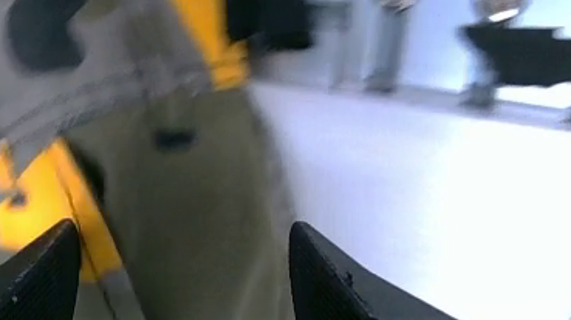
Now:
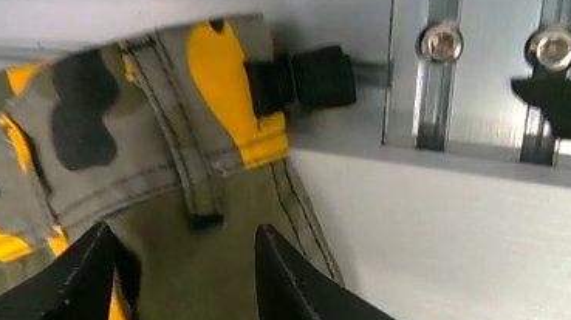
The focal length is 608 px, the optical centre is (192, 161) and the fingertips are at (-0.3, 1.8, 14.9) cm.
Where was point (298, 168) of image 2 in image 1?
[258, 99]
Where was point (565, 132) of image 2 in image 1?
[503, 77]
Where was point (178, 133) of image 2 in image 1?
[150, 43]
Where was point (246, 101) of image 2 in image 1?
[220, 19]
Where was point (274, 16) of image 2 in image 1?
out of view
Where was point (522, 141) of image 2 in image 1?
[463, 86]
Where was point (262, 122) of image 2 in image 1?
[231, 46]
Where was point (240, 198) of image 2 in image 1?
[208, 120]
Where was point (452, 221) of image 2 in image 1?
[402, 158]
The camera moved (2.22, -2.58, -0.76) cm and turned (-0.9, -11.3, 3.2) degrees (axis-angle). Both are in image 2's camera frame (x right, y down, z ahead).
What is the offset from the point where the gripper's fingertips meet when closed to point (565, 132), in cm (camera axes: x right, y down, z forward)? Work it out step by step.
Match in image 1: (503, 77)
Lens distortion: small
Without the rotation = (503, 77) rotated by (0.9, 11.3, -3.2) degrees = (668, 32)
Parallax in x = 668 - 565 = 103 px
Pixels from centre = 668 - 192 = 476 px
Depth = (focal length · move right - pixels from centre · move ahead) / parallax = (608 · 2.22 - 476 · (-0.76)) / 103 = (1349.76 - (-361.76)) / 103 = 1711.52 / 103 = 16.6 cm
Right of the camera = (x - centre x) · depth / focal length = (565 - 192) · 16.6 / 608 = 10.2 cm
Down from the camera = (y - centre y) · depth / focal length = (132 - 161) · 16.6 / 608 = -0.8 cm
Offset = (right, down, depth) - fingertips = (10.2, -0.8, 16.6) - (-0.3, 1.8, 14.9) = (10.5, -2.6, 1.7) cm
Between the fingers? no
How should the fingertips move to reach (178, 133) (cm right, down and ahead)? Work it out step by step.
Match in image 1: (150, 43)
Lens distortion: small
Without the rotation = (150, 43) rotated by (0.9, 11.3, -3.2) degrees = (264, 32)
Parallax in y = 32 - 133 = -101 px
Pixels from centre = 32 - 161 = -129 px
Depth = (focal length · move down - pixels from centre · move ahead) / parallax = (608 · (-2.58) - (-129) · (-0.76)) / (-101) = (-1568.64 - 98.04) / (-101) = -1666.68 / (-101) = 16.5 cm
Right of the camera = (x - centre x) · depth / focal length = (178 - 192) · 16.5 / 608 = -0.4 cm
Down from the camera = (y - centre y) · depth / focal length = (133 - 161) · 16.5 / 608 = -0.8 cm
Offset = (right, down, depth) - fingertips = (-0.4, -0.8, 16.5) - (-0.3, 1.8, 14.9) = (-0.1, -2.6, 1.6) cm
Between the fingers? no
